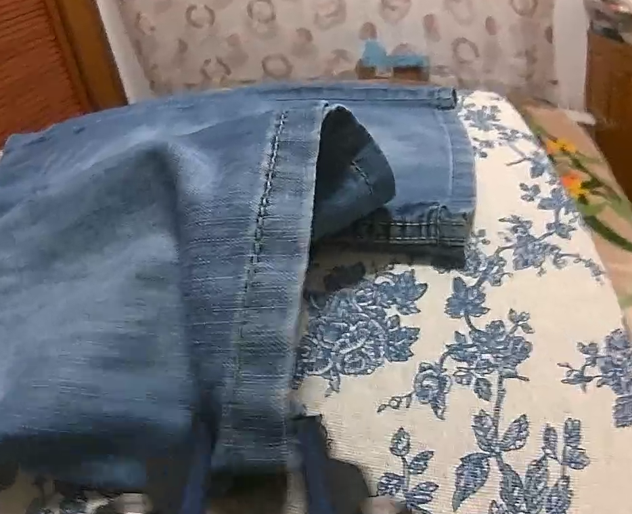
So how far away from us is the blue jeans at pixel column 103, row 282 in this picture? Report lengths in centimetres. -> 12.3
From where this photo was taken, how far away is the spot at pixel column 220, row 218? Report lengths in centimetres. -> 11.8
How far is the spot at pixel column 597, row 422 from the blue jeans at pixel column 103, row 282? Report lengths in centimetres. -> 18.0
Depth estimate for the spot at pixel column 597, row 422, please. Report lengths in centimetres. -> 11.7
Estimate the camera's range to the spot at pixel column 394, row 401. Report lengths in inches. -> 5.3
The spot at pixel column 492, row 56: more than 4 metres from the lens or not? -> No
